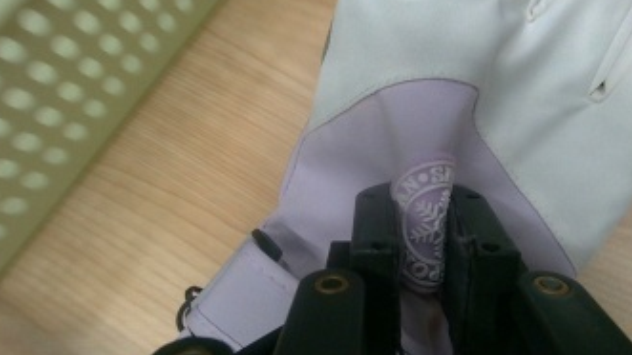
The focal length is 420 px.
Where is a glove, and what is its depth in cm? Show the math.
Location: (512, 83)
Endpoints: (321, 71), (614, 224)
Apparent size = √((614 − 321)² + (224 − 71)²) = 331 px
Actual size ≈ 8.5 cm
Depth = focal length × actual size ÷ apparent size = 420 × 8.5 ÷ 331 = 10.8 cm
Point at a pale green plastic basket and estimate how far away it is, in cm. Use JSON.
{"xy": [79, 35], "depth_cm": 18.5}
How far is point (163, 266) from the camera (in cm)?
20.2
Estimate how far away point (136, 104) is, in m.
0.231
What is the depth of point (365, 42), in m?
0.101
